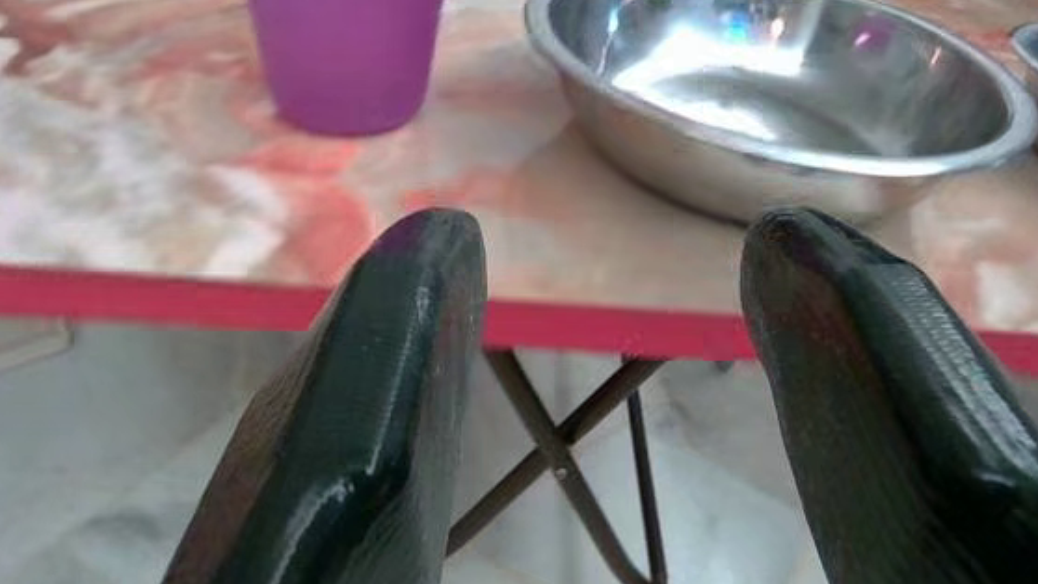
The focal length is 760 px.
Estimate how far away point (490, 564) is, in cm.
89.9
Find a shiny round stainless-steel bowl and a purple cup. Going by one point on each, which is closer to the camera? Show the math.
Shiny round stainless-steel bowl: at (746, 90), depth ≈ 31.1 cm
Purple cup: at (328, 32), depth ≈ 23.8 cm
Compare the depths: 23.8 < 31.1
Closer to the camera: purple cup
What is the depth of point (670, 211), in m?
0.24
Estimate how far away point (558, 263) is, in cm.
21.6
